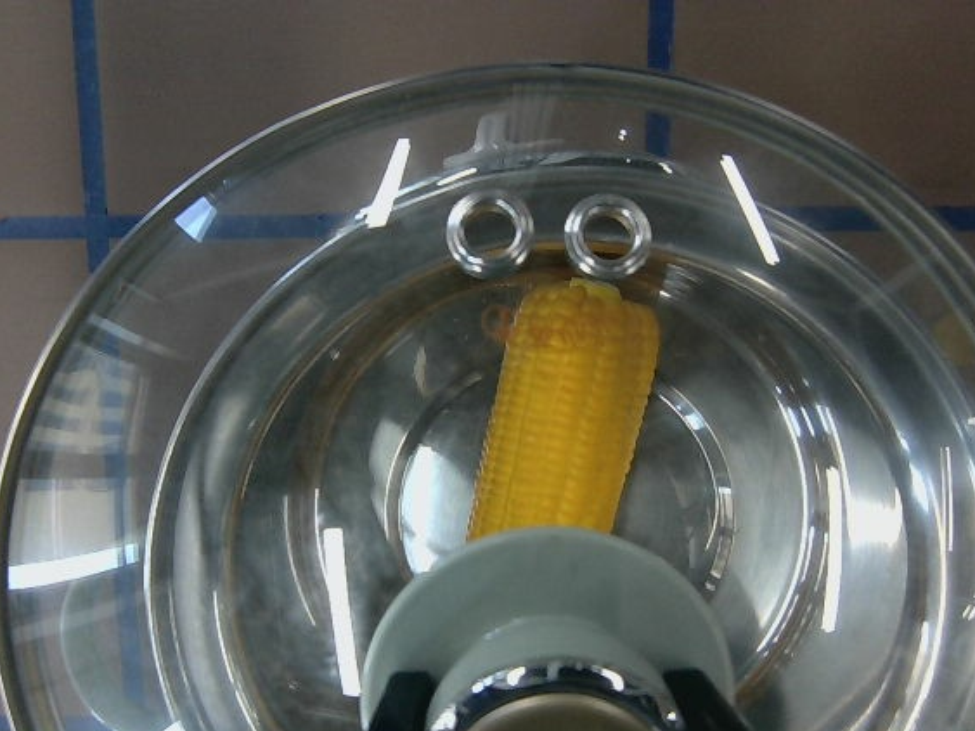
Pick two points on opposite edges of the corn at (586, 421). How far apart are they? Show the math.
Actual size ~ 4.9 cm
Opposite edges: (493, 402), (639, 432)
Size in the image = sqrt((639 - 493)**2 + (432 - 402)**2) = 149 px
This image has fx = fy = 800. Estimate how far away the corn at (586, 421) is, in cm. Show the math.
Distance = focal length * actual size / size in the image = 800 * 4.9 / 149 = 26.3 cm
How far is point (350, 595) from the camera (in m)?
0.26
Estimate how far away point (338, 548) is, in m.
0.26
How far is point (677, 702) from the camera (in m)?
0.14
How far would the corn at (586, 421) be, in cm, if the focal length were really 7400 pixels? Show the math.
Distance = focal length * actual size / size in the image = 7400 * 4.9 / 149 = 243.4 cm
